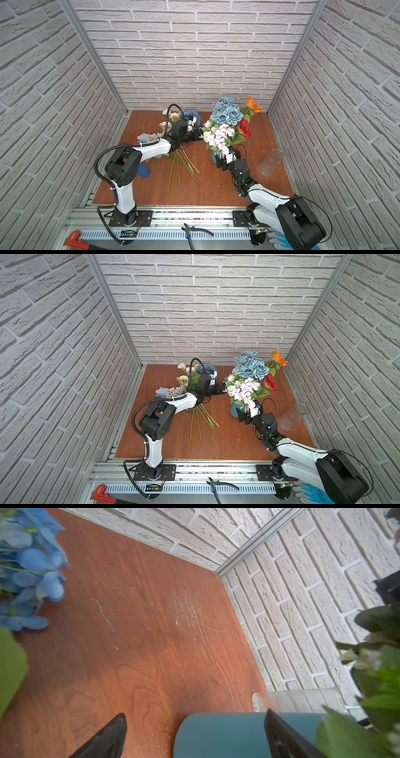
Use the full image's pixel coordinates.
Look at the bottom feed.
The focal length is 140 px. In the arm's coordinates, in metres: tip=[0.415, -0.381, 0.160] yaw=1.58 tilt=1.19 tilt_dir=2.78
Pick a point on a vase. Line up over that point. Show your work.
Vase: at (221, 735)
Going straight down, the gripper lands at: (121, 728)
Offset right in the image ≈ 0.090 m
Offset up in the image ≈ -0.008 m
Image right, in the arm's axes = (cos(yaw), sin(yaw)) = (cos(1.58), sin(1.58)) = (-0.009, 1.000)
Image up, in the arm's axes = (-sin(yaw), cos(yaw)) = (-1.000, -0.009)
Move = offset right * image right + offset up * image up = 0.090 * (-0.009, 1.000) + (-0.008) * (-1.000, -0.009) = (0.007, 0.090) m
New position = tip + move = (0.415, -0.381) + (0.007, 0.090) = (0.422, -0.291) m
Distance to move = sqrt(0.007^2 + 0.090^2) = 0.090 m
Lined up before the move (within 0.02 m)? 0.090 >= 0.02, so no
